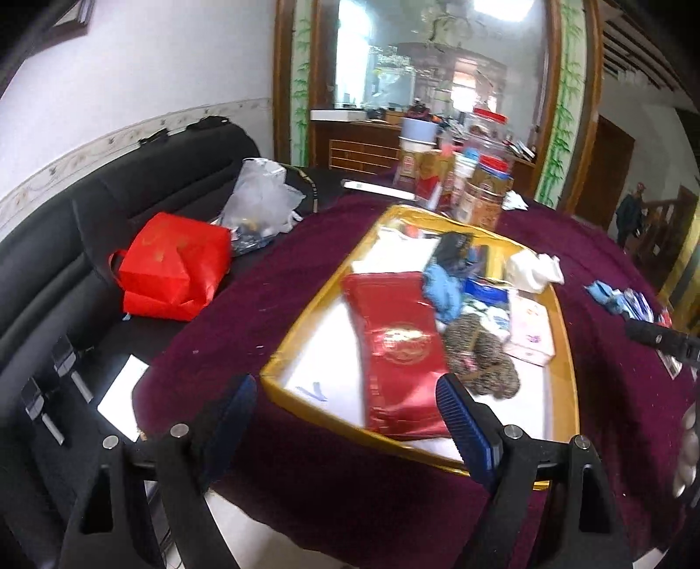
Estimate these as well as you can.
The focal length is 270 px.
[request] Out of the point at (421, 337) and the blue cloth near (442, 291), which is closer in?
[reply] That's the point at (421, 337).
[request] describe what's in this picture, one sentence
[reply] A gold-rimmed tray of mixed items sits on a table with a dark purple cover, beside a black sofa in a room with a large mirror or glass panel, with dark gripper parts in the foreground.
[request] checking depth order, the gold tray near (310, 310) or the point at (282, 392) nearer the camera?
[reply] The point at (282, 392) is in front.
[request] Need depth of the white tissue wad near (532, 272) from the camera.
[reply] 26.1 cm or so.
[request] If I'm looking through this camera, how far away is the point at (170, 397)?
[reply] The depth is 17.2 cm.
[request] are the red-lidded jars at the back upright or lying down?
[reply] standing upright
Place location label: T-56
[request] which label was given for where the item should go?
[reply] The item should go to T-56.
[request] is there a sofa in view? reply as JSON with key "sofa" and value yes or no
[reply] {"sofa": "yes"}
